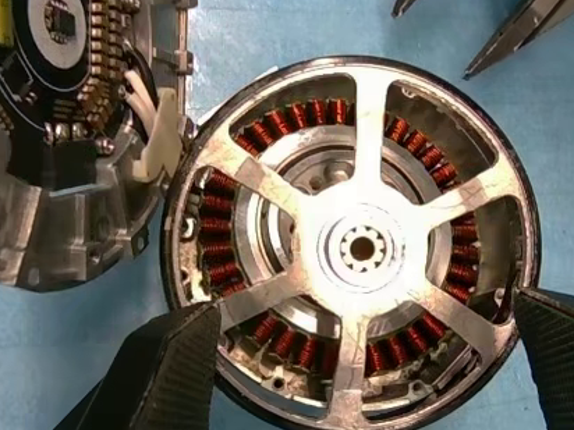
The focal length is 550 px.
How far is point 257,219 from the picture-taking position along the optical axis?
12.1 cm

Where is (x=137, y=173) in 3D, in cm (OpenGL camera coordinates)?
(-3.0, 0.8, -11.5)

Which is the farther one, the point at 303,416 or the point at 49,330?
the point at 49,330

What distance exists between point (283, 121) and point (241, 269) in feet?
0.112

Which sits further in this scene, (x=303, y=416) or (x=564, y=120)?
(x=564, y=120)

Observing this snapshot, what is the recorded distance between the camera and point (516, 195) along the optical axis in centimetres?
11.1

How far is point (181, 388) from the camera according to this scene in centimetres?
7.9

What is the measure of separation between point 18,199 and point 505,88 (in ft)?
0.558

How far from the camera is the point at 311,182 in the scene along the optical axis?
12.4cm

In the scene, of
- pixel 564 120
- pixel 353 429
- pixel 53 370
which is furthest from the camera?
pixel 564 120

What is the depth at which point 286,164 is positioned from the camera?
12.2 centimetres

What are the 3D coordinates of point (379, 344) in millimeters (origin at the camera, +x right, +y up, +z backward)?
(20, -28, -116)

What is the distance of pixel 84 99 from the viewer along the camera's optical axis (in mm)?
108

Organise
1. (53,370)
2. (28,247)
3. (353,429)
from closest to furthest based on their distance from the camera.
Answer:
(28,247) → (353,429) → (53,370)

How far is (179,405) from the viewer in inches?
3.08

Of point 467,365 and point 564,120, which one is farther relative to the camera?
point 564,120

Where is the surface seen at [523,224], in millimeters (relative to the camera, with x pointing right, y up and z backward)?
(48, -2, -108)

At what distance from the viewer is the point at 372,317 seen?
0.112m

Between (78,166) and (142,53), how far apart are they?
0.030 m

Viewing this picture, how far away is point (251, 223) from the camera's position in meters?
0.121

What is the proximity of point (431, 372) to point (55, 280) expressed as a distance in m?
0.075

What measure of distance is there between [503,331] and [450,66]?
0.120m

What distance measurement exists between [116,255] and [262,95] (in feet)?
0.147
